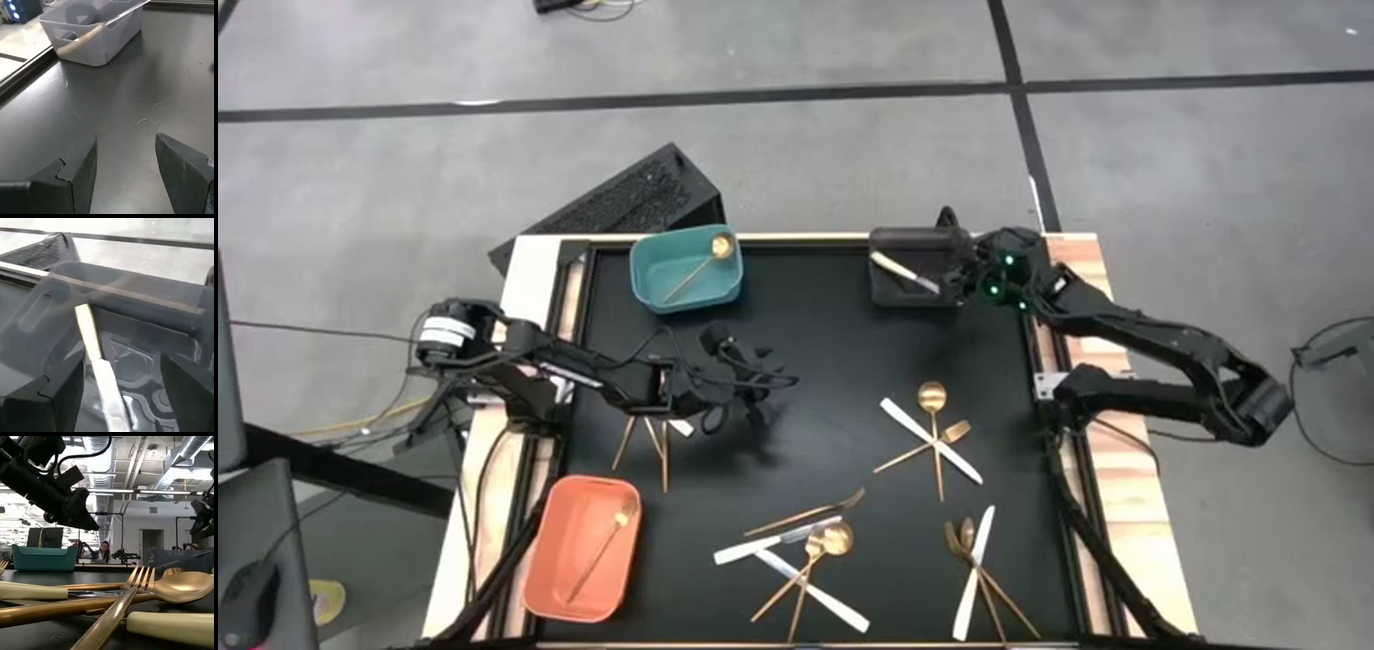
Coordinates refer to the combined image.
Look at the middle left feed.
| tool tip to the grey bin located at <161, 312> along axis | 0.136 metres |
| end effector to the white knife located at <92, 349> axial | 0.115 metres |
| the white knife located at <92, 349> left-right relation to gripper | left |
